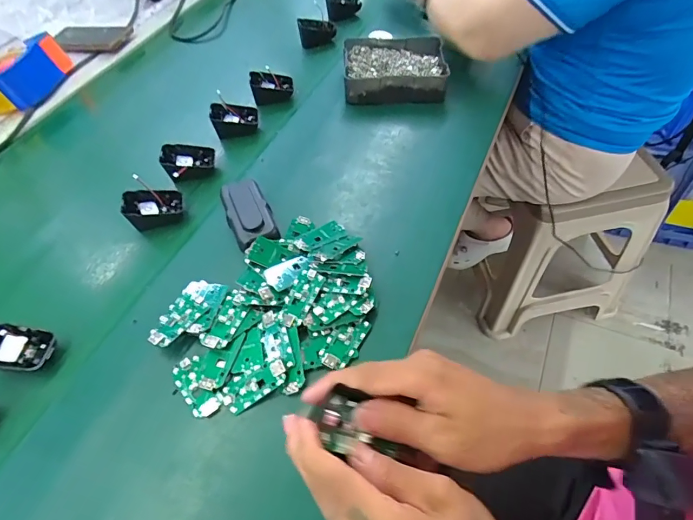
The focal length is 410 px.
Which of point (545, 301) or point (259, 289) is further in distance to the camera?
point (545, 301)

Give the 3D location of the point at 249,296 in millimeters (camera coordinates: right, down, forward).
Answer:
(-103, 39, 443)

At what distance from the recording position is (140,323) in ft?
1.475

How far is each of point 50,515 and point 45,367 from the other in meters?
0.147

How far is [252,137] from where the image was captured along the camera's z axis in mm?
635

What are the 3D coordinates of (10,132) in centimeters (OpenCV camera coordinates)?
(-53.0, -20.2, 67.1)

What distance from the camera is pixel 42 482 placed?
362 mm

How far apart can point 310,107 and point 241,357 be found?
1.397 feet

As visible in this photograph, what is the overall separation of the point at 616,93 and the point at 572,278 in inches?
27.20

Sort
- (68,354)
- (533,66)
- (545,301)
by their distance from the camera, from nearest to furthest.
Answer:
(68,354)
(533,66)
(545,301)

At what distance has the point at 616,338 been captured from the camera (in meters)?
1.124

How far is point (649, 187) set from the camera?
0.826m

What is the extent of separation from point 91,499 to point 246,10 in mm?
849

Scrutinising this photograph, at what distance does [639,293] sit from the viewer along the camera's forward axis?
117.9cm

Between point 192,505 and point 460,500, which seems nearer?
point 460,500

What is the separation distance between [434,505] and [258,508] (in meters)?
0.195

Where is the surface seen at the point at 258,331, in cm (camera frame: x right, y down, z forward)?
(-9.0, 7.4, 42.8)

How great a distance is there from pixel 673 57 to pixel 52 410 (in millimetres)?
910

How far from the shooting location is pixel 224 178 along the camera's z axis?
0.590 meters

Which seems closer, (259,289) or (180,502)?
(180,502)

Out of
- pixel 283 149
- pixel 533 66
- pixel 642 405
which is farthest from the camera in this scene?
pixel 533 66

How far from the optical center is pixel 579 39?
24.73 inches

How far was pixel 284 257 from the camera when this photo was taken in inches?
18.63
